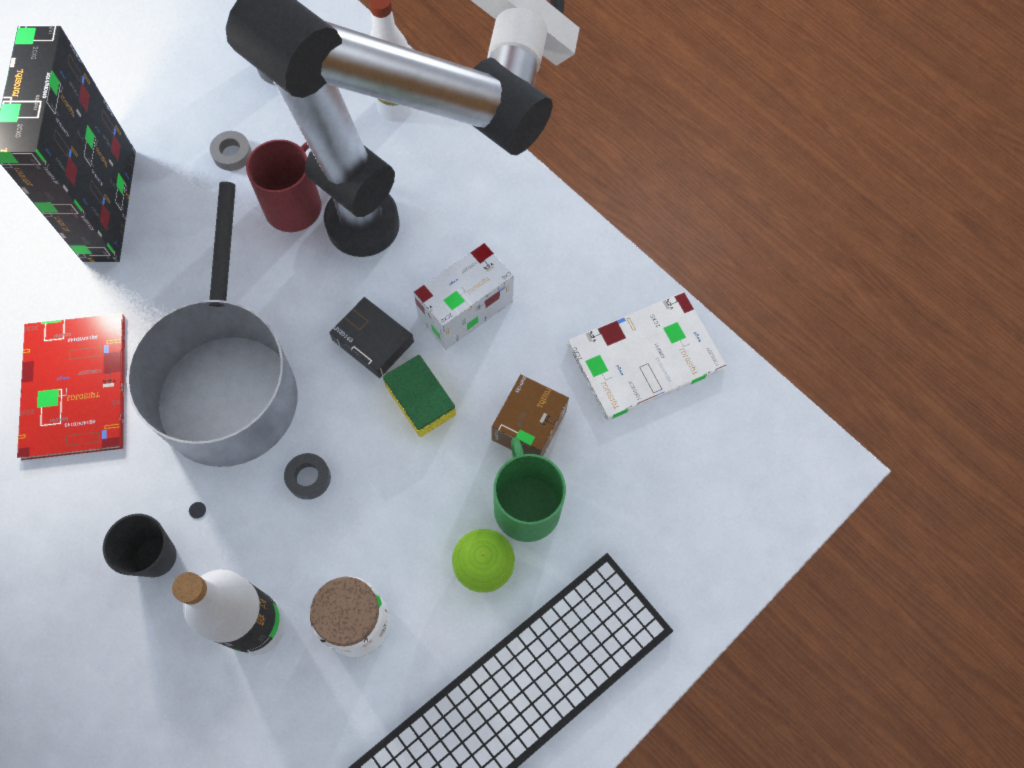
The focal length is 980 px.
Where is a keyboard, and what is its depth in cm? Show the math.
Location: (530, 679)
Edge pixels: (478, 659), (546, 741)
Apparent size = sqrt((546 - 478)^2 + (741 - 659)^2) = 107 px
Physical size: about 13.0 cm
Depth = focal length * physical size / apparent size = 980 * 13.0 / 107 = 119.1 cm
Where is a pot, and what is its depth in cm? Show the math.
Location: (214, 371)
Edge pixels: (132, 353), (257, 315)
Apparent size = sqrt((257 - 132)^2 + (353 - 315)^2) = 131 px
Physical size: about 16.7 cm
Depth = focal length * physical size / apparent size = 980 * 16.7 / 131 = 124.9 cm
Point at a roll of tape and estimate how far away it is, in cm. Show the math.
Location: (226, 142)
Edge pixels: (213, 159), (248, 142)
Apparent size = sqrt((248 - 213)^2 + (159 - 142)^2) = 39 px
Physical size: about 5.9 cm
Depth = focal length * physical size / apparent size = 980 * 5.9 / 39 = 148.3 cm
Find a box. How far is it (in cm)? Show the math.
Location: (65, 144)
Edge pixels: (10, 60), (121, 247)
Apparent size = sqrt((121 - 10)^2 + (247 - 60)^2) = 217 px
Physical size: about 30.0 cm
Depth = focal length * physical size / apparent size = 980 * 30.0 / 217 = 135.5 cm
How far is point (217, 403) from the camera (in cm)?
136.4
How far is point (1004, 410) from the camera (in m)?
2.314
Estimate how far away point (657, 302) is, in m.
1.416
